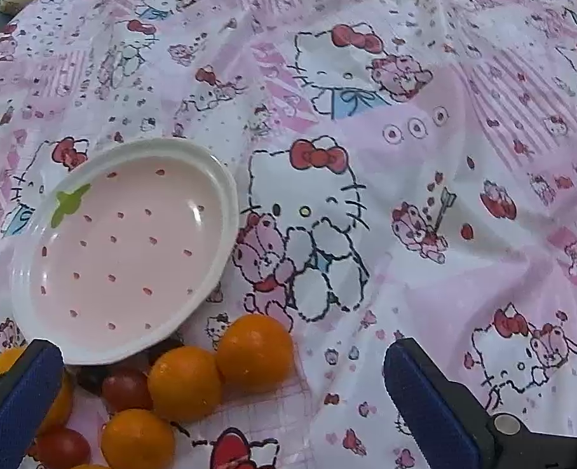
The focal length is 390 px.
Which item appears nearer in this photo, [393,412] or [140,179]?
[393,412]

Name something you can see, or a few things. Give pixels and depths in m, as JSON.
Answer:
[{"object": "bed cover", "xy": [462, 127], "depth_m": 0.261}]

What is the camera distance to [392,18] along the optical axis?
35.1cm

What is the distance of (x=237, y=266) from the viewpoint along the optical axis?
25.7 centimetres

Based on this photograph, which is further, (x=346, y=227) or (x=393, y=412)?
(x=346, y=227)

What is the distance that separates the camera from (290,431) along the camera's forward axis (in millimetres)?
193

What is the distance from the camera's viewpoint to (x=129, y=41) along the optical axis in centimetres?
41.7

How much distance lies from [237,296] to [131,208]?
13.8cm

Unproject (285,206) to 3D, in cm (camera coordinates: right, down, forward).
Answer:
(-0.2, -1.9, 26.4)

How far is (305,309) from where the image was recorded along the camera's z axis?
231mm

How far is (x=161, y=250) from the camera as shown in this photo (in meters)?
0.28

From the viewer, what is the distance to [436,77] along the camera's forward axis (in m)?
0.29

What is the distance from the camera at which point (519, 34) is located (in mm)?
300

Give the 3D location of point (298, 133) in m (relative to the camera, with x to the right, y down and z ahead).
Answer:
(0.009, -0.078, 0.298)

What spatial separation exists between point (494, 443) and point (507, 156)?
0.795 ft

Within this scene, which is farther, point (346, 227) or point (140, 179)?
point (140, 179)

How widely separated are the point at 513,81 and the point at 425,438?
0.989ft

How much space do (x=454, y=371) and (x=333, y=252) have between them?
4.08 inches
